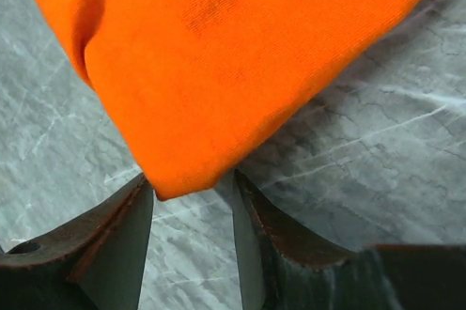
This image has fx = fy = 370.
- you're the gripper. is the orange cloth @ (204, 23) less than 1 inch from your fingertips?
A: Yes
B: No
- B
